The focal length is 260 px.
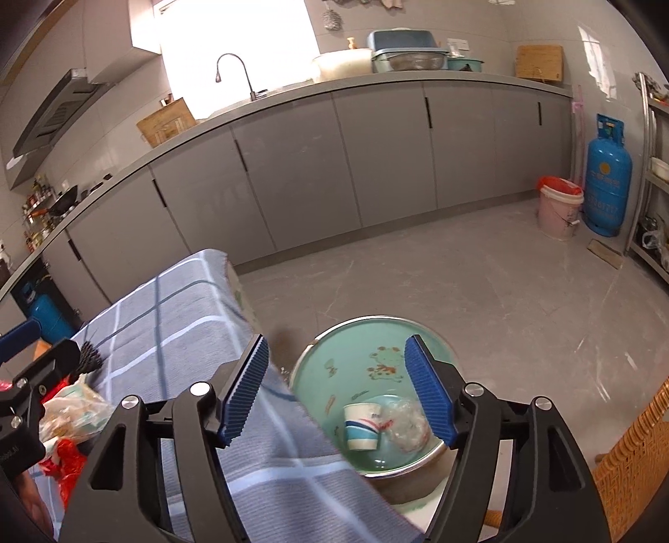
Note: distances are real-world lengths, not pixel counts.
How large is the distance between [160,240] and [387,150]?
1161 millimetres

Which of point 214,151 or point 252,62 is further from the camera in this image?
point 252,62

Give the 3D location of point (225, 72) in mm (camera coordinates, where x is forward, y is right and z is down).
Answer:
(1062, -638, -1180)

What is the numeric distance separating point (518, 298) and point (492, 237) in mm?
405

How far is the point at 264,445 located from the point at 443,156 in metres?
1.255

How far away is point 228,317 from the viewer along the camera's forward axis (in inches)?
12.14

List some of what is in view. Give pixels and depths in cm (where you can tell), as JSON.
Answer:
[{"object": "pale wrapper", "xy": [75, 409]}, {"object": "clear crumpled wrapper", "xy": [408, 422]}, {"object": "paper cup", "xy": [362, 426], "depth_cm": 38.9}, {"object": "basin", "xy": [335, 359], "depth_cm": 37.8}]

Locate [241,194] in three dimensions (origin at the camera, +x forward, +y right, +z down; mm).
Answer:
(1029, -405, -348)

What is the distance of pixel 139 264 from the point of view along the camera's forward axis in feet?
3.664

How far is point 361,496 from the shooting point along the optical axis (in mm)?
147

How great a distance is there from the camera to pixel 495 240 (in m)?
1.038

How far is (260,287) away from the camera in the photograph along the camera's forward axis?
1.171 m

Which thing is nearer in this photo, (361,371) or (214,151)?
(361,371)

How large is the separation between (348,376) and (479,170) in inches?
48.38

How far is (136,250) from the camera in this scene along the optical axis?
106.6 centimetres

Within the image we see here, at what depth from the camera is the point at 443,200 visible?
1.192m

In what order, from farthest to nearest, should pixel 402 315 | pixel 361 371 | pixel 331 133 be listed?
pixel 331 133, pixel 402 315, pixel 361 371

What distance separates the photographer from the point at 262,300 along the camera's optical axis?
1.091 m
